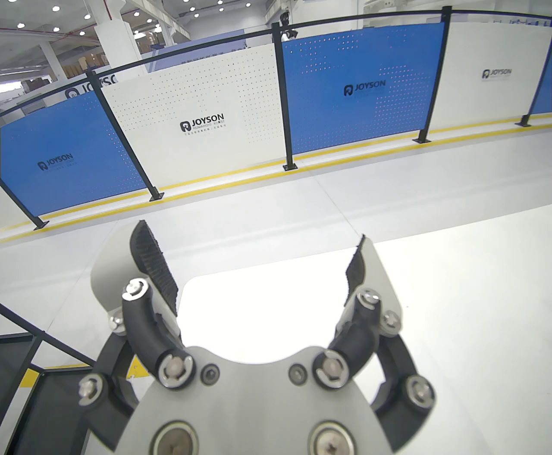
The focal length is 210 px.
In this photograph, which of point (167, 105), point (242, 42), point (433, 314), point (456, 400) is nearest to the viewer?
point (456, 400)

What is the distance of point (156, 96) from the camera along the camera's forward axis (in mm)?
1622

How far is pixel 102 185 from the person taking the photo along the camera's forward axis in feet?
6.763

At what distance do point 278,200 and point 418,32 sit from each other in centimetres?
181.8

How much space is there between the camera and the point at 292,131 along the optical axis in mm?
1942

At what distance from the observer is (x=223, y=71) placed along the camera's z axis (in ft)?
5.168

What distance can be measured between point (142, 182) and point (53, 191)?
38.02 inches

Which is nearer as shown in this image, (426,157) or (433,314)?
(433,314)

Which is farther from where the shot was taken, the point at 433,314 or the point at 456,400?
the point at 433,314

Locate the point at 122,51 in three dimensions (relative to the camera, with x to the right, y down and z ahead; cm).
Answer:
(-227.1, -292.3, 311.0)

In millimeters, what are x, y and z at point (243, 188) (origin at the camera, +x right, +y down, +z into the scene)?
(-164, -393, 1958)

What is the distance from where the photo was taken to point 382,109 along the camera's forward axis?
1.897m

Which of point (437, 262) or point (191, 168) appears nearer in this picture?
point (437, 262)

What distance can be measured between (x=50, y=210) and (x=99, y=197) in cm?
64.9

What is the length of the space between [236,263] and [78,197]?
203.6 cm

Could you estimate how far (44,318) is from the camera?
1327 millimetres

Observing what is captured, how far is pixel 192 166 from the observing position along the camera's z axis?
2.052 meters

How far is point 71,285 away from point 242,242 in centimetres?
135.2

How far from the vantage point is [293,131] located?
1.943 m

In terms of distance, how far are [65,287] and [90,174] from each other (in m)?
1.119

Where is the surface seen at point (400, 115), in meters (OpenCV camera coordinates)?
(1.376, -1.127, 1.952)

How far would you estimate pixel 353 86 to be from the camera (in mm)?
1750

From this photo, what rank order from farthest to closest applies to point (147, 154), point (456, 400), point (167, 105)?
point (147, 154), point (167, 105), point (456, 400)
